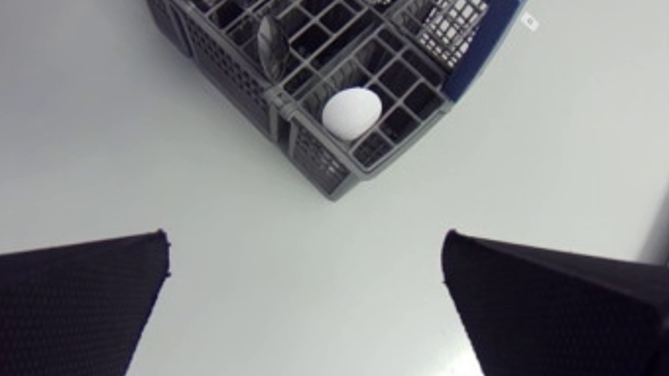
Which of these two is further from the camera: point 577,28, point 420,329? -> point 577,28
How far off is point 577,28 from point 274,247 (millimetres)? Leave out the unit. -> 365
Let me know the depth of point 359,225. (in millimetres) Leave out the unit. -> 332
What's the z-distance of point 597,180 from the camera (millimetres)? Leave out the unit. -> 367
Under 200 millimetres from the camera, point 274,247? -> no
